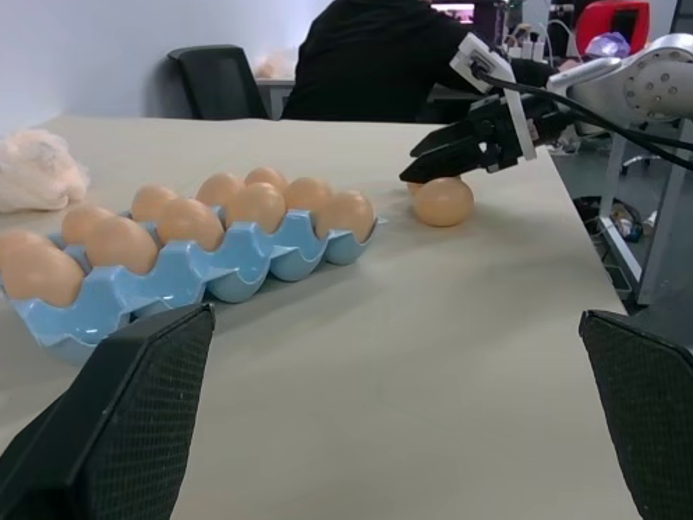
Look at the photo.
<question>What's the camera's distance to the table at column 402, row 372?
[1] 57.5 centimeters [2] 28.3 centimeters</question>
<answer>2</answer>
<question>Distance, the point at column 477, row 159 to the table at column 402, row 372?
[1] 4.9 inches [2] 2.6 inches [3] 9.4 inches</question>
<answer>3</answer>
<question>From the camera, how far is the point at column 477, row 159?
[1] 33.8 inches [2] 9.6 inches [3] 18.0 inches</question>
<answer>3</answer>
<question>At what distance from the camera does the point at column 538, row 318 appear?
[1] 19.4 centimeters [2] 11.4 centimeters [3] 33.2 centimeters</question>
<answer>3</answer>
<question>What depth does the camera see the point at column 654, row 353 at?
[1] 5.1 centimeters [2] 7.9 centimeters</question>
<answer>2</answer>
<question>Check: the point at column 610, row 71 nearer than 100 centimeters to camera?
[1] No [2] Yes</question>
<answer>2</answer>
